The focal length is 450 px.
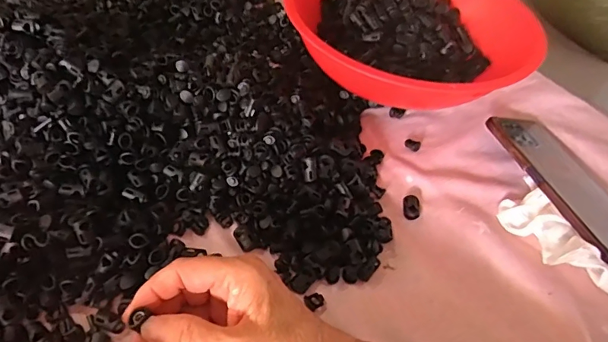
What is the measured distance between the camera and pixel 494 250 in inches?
15.22

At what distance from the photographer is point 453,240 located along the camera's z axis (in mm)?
393

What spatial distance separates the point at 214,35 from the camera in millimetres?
505

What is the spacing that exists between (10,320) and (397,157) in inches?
13.50

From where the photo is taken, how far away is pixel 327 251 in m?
0.354

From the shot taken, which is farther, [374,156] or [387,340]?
[374,156]

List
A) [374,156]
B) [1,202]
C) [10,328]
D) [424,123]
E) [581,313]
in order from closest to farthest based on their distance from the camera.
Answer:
[10,328] → [1,202] → [581,313] → [374,156] → [424,123]

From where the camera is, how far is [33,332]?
298mm

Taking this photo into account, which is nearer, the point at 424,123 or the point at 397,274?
the point at 397,274

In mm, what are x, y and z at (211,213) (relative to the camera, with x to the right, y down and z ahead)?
(-78, 36, 374)

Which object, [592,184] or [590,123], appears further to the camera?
[590,123]

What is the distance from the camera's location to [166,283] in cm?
26.9

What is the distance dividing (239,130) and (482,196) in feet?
0.757

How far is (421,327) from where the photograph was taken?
1.134 ft

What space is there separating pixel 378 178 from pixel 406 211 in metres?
0.040

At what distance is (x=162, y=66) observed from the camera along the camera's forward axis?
15.47 inches

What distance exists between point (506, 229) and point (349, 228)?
143 mm

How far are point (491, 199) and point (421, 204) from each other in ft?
0.221

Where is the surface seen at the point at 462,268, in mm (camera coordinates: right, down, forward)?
(126, 78, 378)

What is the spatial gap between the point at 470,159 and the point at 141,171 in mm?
312

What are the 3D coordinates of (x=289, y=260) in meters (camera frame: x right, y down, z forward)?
(-0.012, 0.070, 0.358)

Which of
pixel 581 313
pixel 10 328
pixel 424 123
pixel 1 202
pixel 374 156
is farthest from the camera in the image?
pixel 424 123

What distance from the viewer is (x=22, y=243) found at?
309 millimetres
